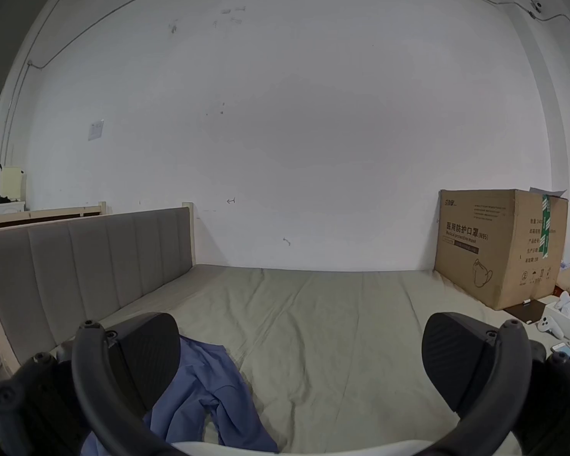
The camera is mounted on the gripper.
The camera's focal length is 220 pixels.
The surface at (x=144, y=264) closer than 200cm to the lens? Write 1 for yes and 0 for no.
1
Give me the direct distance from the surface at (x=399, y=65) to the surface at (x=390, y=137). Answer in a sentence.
The surface at (x=390, y=137) lies at a distance from the surface at (x=399, y=65) of about 53.5cm.
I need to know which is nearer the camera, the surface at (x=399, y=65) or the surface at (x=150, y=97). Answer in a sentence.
Of the surface at (x=399, y=65) and the surface at (x=150, y=97), the one in front from the camera's view is the surface at (x=399, y=65).
